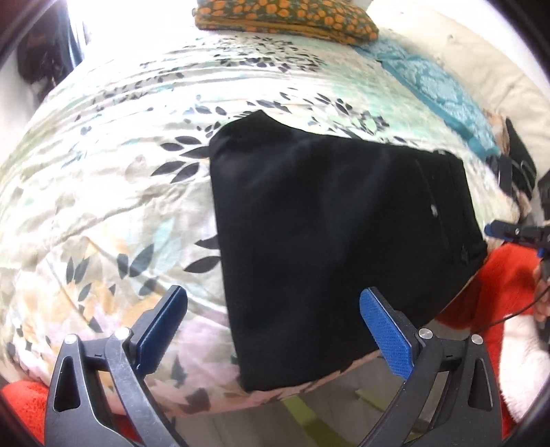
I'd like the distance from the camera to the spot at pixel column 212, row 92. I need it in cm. That's 31.3 centimeters.
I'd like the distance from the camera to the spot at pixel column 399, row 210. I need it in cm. That's 17.8 centimeters.
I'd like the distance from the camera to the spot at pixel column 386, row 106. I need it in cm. That's 43.3 centimeters.
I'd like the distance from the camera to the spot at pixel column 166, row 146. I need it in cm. That's 22.9 centimeters.
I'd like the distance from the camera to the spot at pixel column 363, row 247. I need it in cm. That's 16.2 centimeters.
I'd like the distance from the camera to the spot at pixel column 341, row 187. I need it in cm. That's 18.2 centimeters.
